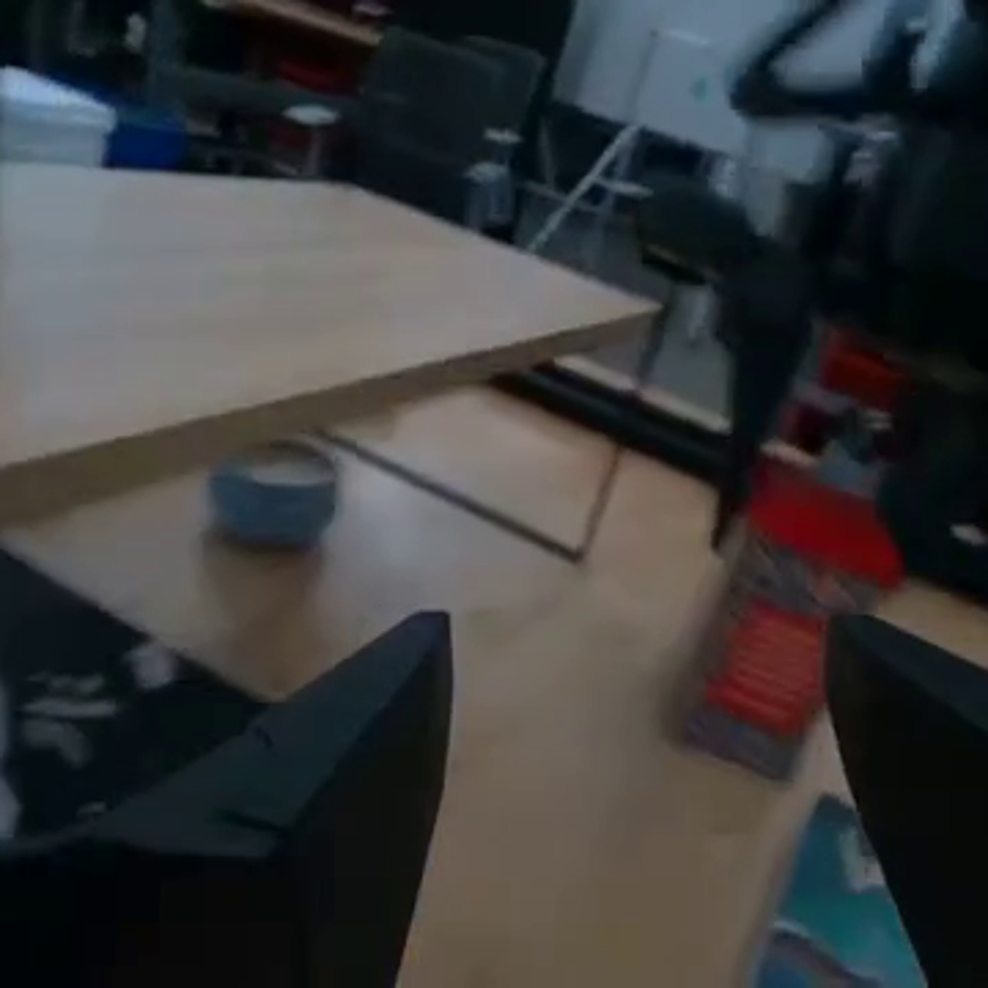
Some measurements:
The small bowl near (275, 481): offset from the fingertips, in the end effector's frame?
left by 14.3 centimeters, then down by 7.6 centimeters, then forward by 29.3 centimeters
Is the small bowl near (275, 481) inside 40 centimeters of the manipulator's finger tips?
yes
